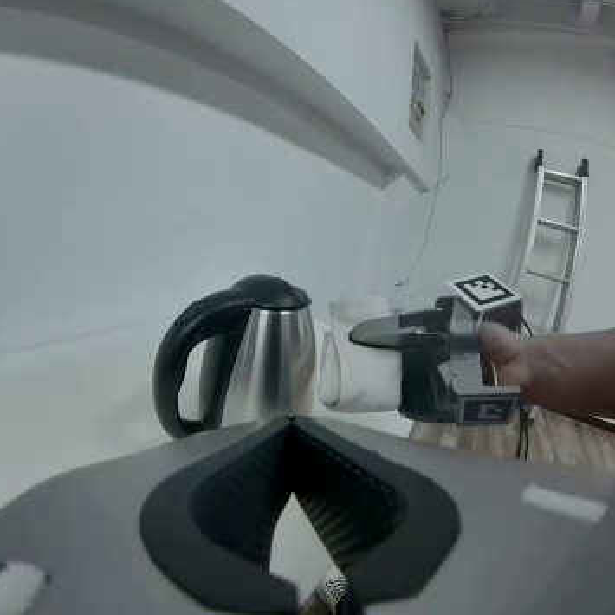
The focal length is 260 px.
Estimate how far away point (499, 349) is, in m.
0.197
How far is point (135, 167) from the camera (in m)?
0.457
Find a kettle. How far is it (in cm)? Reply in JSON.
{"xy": [260, 352], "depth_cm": 26.1}
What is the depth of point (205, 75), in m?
0.487
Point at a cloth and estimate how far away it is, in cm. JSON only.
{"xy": [361, 380], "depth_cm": 24.3}
